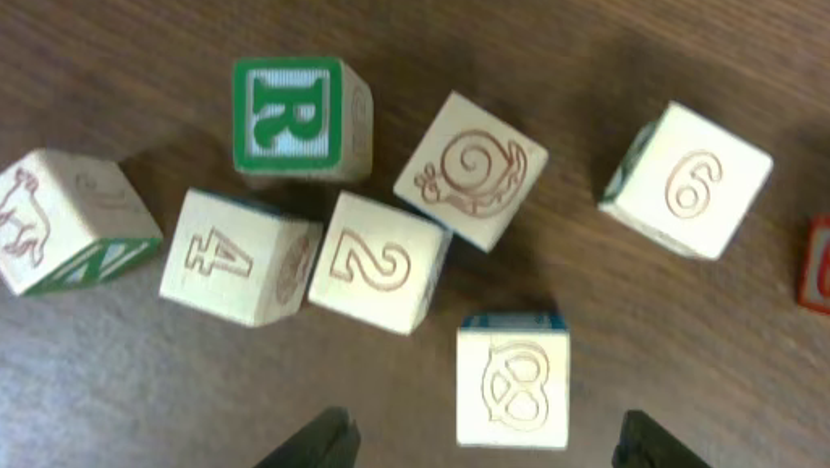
If the block located at (478, 162) is struck on the side facing away from the plain pale cube located at (245, 250), which way does it get knocked from the camera's view, right or left?
left
If the wrist rolled 180 degrees so the camera is upside down, would the plain pale cube located at (245, 250) show up to the right or left of the block located at (478, 162)?
right
Scrolling through this picture from its lower end, which of the block located at (478, 162) or the plain pale cube located at (245, 250) do you come across first?
the plain pale cube
